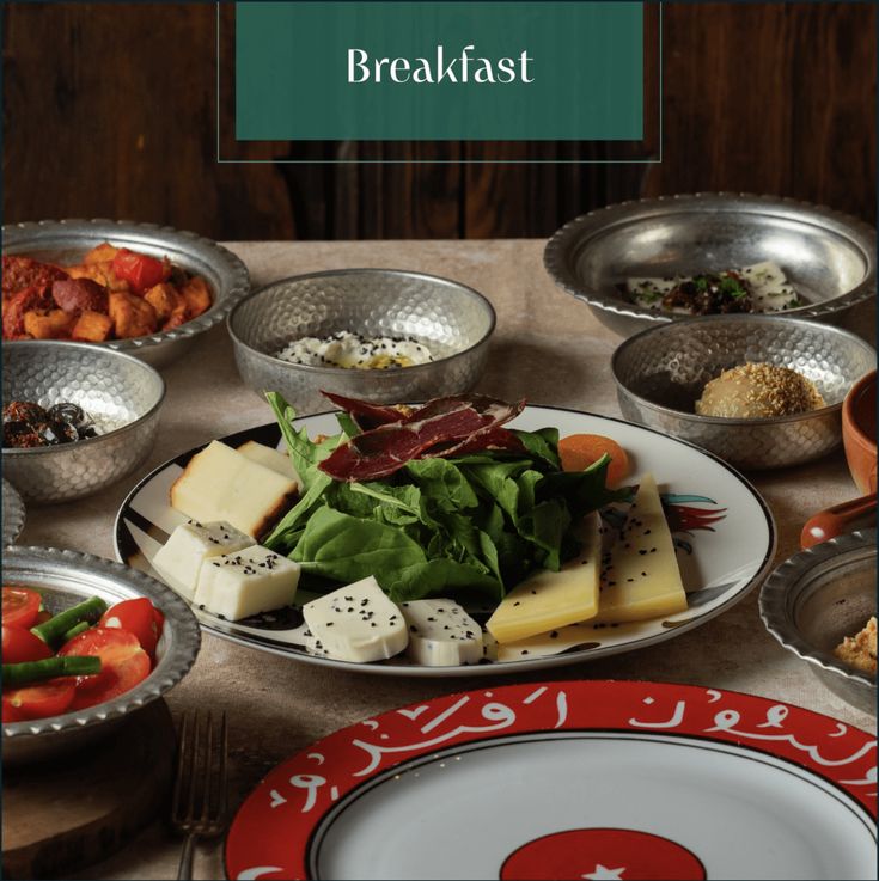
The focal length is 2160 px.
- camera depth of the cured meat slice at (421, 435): 91 cm.
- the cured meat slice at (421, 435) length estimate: 9 cm.
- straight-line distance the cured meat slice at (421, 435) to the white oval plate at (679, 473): 14 cm.
